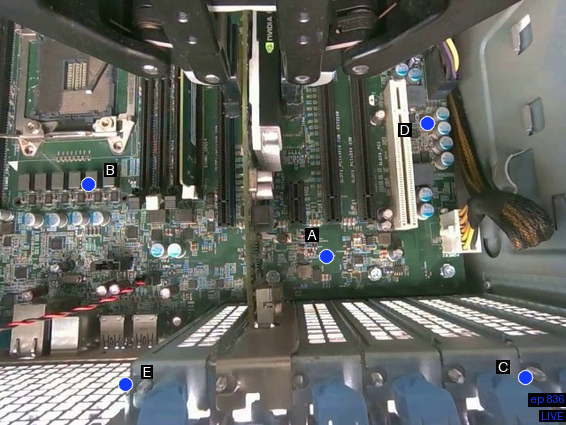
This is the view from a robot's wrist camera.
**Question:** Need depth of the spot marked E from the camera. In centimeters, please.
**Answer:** About 13.3 centimetres from the camera.

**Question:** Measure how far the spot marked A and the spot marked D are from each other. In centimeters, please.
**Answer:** About 10.1 centimetres apart.

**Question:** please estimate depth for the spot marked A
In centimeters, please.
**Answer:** About 20.2 centimetres from the camera.

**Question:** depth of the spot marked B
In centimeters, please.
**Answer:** Maybe 20.6 centimetres.

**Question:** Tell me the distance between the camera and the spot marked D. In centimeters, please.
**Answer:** Somewhere near 20.9 centimetres.

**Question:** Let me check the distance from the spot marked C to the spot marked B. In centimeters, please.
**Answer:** About 22.1 centimetres apart.

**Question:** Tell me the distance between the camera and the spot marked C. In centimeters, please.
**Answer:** Depth: 8.8 centimetres.

